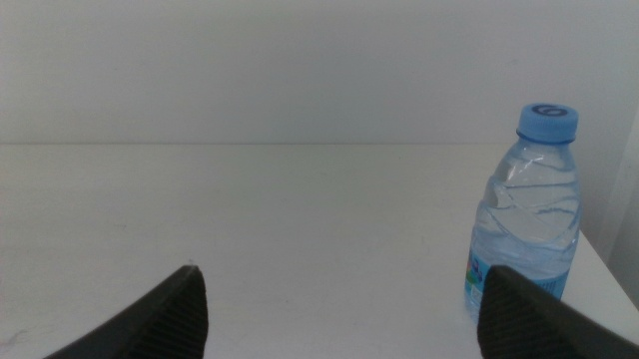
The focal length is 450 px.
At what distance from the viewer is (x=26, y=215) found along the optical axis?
46.3 centimetres

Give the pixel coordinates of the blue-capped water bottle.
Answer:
(527,215)

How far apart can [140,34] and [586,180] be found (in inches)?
25.29

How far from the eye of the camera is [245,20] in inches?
22.54

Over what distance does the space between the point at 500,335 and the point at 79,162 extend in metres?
0.578

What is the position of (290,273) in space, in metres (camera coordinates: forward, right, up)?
(0.387, -0.025, -0.081)

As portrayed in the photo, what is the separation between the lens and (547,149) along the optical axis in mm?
258

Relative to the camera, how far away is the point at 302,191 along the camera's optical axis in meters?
0.509

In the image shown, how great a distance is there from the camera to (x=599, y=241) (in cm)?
66.6

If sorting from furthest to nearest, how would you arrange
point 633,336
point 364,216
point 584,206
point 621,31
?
1. point 584,206
2. point 621,31
3. point 364,216
4. point 633,336

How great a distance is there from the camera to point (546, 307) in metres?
0.091

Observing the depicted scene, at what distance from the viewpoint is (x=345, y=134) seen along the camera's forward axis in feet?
2.092

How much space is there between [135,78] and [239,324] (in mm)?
423

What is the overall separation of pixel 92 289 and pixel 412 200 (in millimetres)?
319

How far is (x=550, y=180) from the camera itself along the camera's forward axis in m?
0.261

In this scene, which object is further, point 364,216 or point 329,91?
point 329,91

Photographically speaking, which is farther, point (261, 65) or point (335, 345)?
point (261, 65)

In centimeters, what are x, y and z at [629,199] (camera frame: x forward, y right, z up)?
(60.0, 41.0, -2.8)
